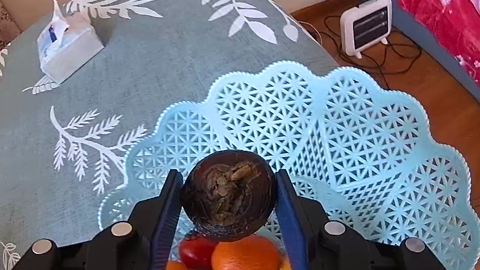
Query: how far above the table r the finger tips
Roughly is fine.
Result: ~70 millimetres
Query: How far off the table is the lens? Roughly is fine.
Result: ~192 millimetres
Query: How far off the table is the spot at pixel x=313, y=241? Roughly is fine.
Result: ~106 millimetres
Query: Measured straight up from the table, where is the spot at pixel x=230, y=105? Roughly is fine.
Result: ~45 millimetres
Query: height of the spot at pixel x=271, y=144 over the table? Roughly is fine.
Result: ~21 millimetres
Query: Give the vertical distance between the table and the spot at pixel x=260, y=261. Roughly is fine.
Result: ~40 millimetres
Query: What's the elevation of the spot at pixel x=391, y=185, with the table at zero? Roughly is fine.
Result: ~32 millimetres
